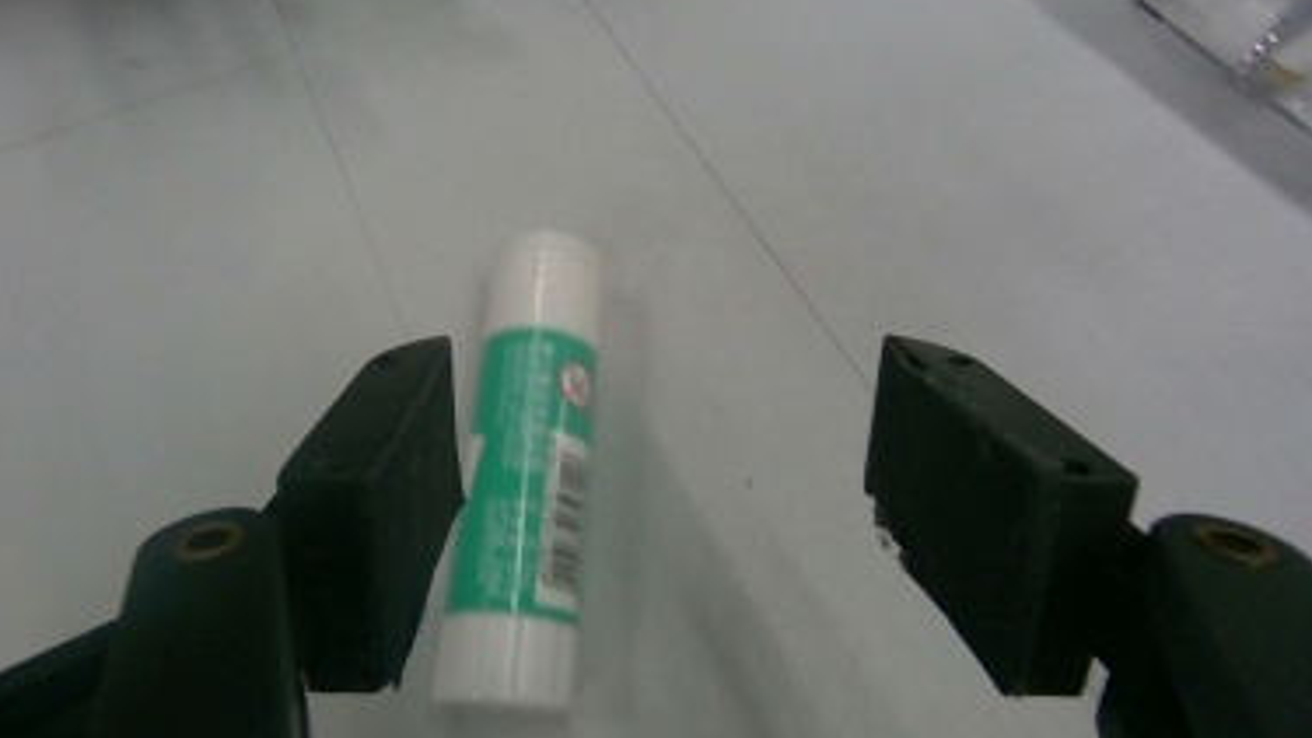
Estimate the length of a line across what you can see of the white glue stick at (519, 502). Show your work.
Actual size ≈ 9.4 cm
Opposite edges: (503, 703), (542, 232)
Size in pixels = √((542 - 503)² + (703 - 232)²) = 473 px
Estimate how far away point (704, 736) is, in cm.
14.1
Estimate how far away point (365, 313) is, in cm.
19.1
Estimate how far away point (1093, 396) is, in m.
0.170
